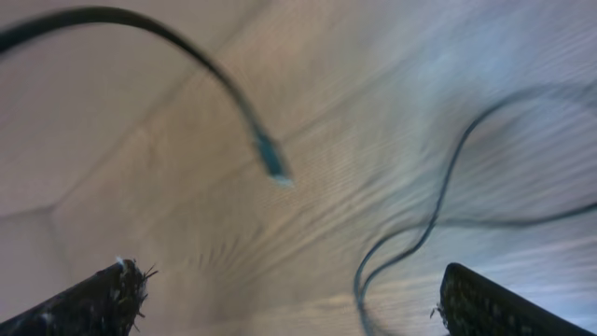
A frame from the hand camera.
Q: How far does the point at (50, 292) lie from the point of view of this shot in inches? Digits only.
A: 29.5
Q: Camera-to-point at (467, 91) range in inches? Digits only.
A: 10.8
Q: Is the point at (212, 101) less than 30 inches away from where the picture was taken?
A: yes
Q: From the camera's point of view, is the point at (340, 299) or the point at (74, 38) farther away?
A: point at (340, 299)
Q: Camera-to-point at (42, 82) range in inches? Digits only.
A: 13.9
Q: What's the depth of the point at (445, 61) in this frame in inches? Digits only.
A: 11.0
